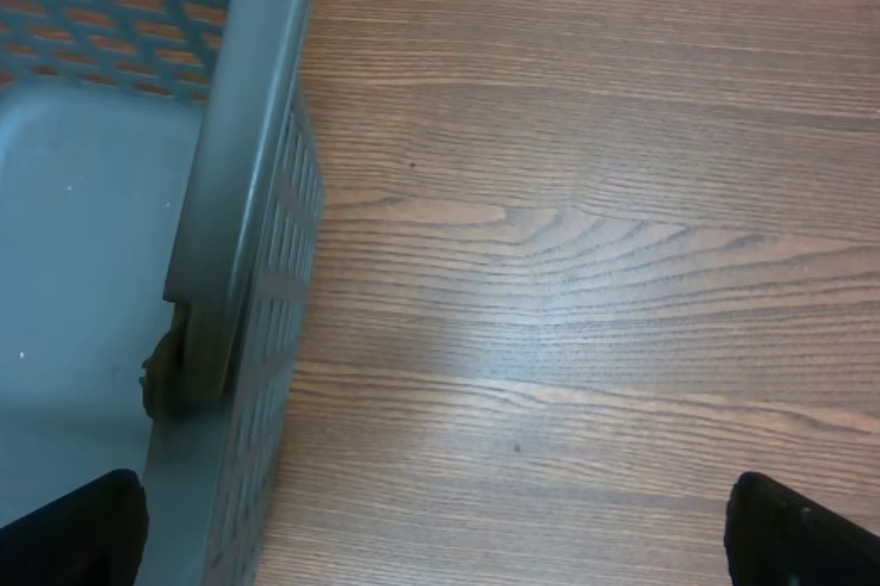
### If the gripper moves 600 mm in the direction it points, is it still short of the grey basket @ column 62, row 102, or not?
No.

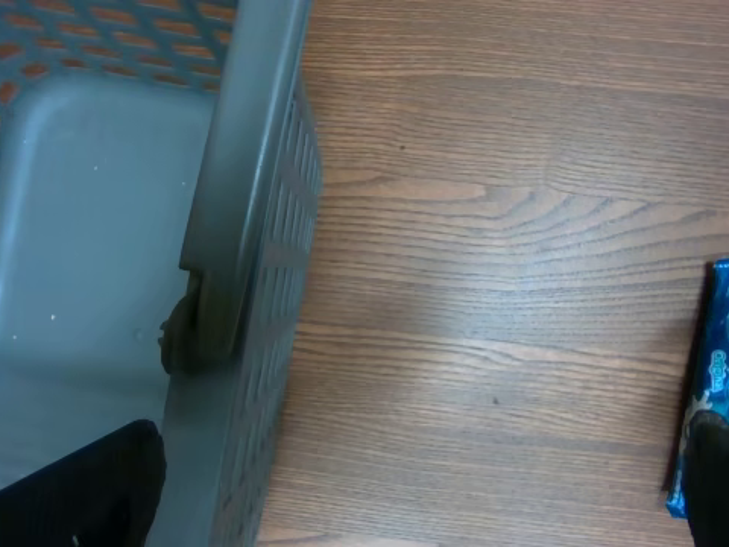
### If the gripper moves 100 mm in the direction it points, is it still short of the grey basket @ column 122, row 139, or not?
Yes.

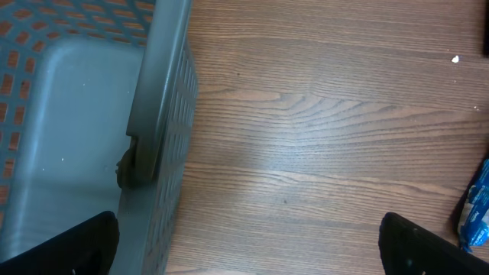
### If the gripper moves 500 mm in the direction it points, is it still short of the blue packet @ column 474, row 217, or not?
No.

